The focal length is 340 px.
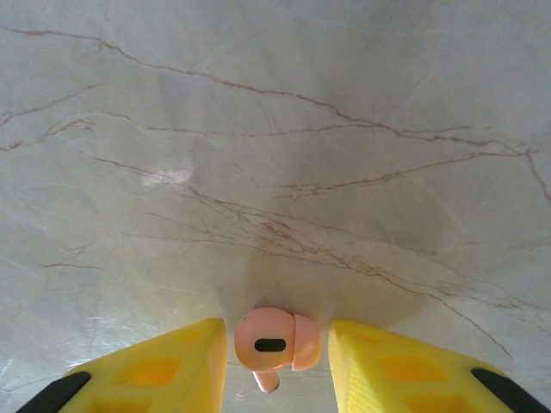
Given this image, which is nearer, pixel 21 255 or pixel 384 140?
pixel 384 140

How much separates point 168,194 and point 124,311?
0.046 m

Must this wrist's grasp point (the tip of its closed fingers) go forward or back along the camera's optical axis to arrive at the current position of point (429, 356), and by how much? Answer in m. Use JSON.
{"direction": "back", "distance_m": 0.025}

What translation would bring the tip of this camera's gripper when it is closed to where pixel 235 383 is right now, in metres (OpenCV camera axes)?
(-0.013, 0.023, 0.018)

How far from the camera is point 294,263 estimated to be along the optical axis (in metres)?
0.080

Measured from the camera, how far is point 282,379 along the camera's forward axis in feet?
0.346

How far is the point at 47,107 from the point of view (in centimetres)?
6.8

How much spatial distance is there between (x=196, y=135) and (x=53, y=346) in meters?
0.099

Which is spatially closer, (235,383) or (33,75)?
(33,75)

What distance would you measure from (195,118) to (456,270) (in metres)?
0.064

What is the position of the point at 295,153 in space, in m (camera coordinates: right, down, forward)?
(0.005, -0.010, 0.065)

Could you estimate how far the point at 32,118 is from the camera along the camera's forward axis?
69 millimetres

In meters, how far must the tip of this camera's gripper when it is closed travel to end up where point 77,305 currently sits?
0.061

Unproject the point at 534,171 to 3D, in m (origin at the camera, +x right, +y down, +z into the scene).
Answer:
(0.047, -0.007, 0.060)

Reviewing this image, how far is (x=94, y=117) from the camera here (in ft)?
0.221

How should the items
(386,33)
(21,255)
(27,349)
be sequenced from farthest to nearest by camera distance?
(27,349), (21,255), (386,33)

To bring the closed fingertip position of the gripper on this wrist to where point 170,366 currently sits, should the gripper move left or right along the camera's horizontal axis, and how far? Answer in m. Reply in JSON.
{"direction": "left", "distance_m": 0.022}

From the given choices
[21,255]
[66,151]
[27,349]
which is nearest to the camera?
[66,151]

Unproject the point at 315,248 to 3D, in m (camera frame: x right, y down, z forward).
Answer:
(0.010, 0.009, 0.077)

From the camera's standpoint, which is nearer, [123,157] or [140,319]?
[123,157]

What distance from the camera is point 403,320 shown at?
0.085 m

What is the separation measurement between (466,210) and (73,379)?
0.081 meters

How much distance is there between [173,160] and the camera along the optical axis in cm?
7.0

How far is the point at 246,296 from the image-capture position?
88 millimetres

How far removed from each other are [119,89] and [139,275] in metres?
0.049

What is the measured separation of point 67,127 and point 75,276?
45 mm

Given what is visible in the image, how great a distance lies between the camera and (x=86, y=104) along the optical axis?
6.6 cm
